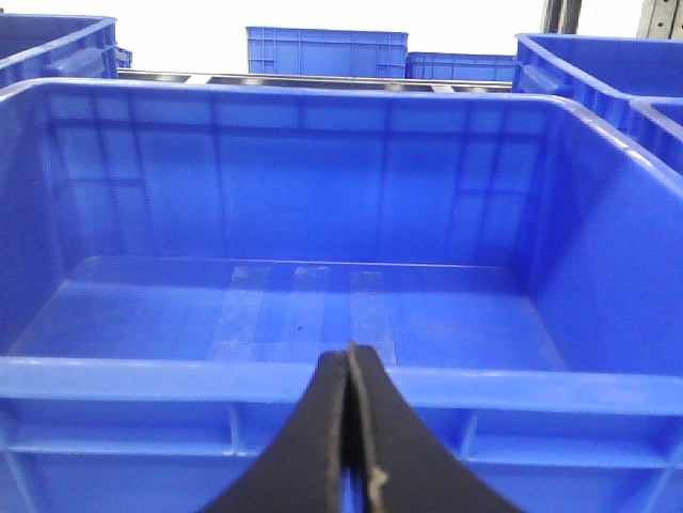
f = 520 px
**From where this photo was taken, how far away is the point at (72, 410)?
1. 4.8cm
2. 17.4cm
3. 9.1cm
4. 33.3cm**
2

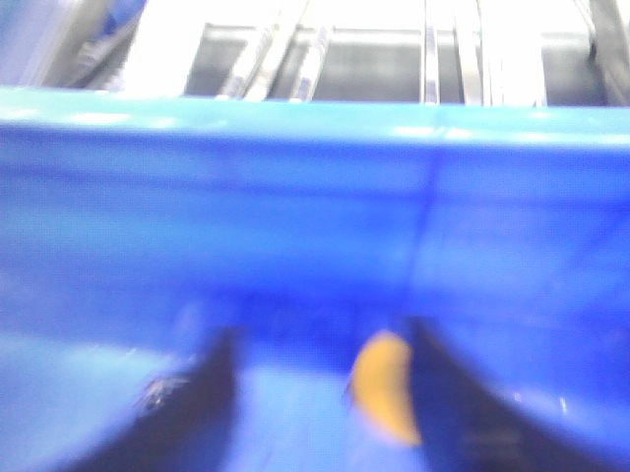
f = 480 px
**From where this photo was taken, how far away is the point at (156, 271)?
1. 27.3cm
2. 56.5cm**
1

